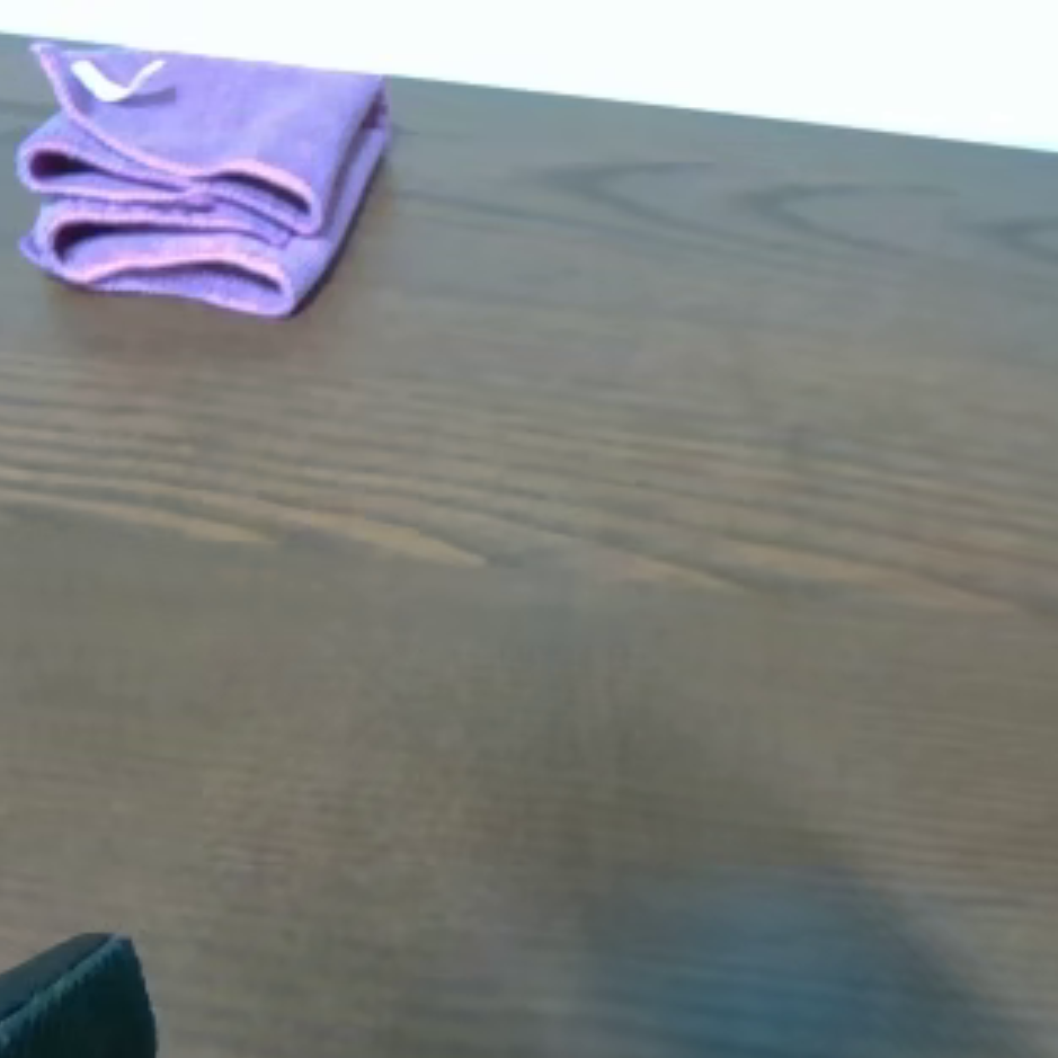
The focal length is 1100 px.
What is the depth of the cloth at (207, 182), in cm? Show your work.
True size ≈ 12.0 cm
Endpoints: (17, 161), (360, 200)
Size in pixels = √((360 − 17)² + (200 − 161)²) = 345 px
Depth = focal length × true size / size in pixels = 1100 × 12.0 / 345 = 38.3 cm
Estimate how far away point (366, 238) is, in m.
0.445
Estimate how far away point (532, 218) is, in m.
0.470
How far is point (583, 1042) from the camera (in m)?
0.227
